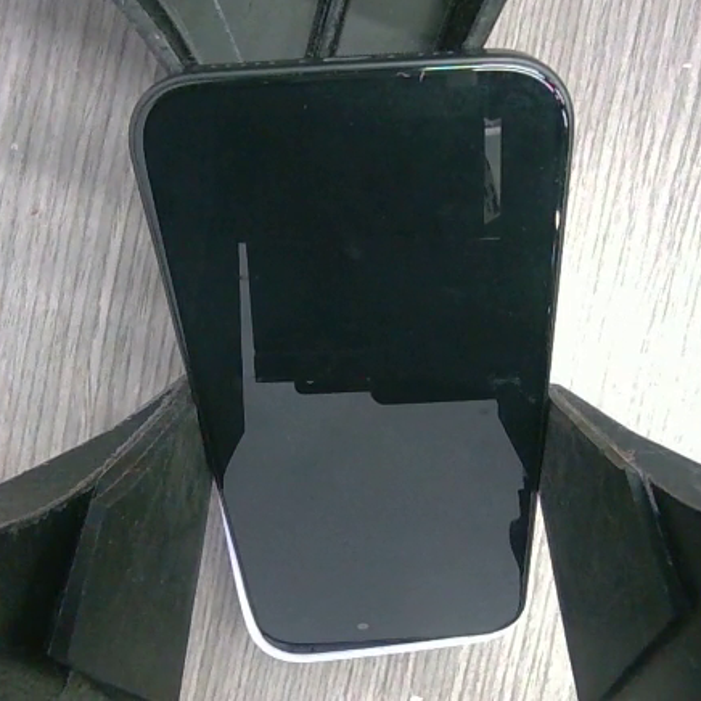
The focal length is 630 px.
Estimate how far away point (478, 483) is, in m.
0.136
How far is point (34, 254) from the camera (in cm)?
16.7
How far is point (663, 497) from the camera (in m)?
0.081
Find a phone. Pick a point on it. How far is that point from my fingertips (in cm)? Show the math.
Where the fingertips would meet: at (378, 396), depth ~ 14.9 cm
Phone: at (356, 214), depth ~ 10.6 cm
Forward = object depth - fingertip depth = 10.6 - 14.9 = -4.3 cm
Right of the fingertips ~ -0.3 cm
Down from the fingertips ~ -3.6 cm
Total distance = sqrt(forward**2 + right**2 + down**2) = sqrt((-4.3)**2 + (-0.3)**2 + (-3.6)**2) = 5.6 cm
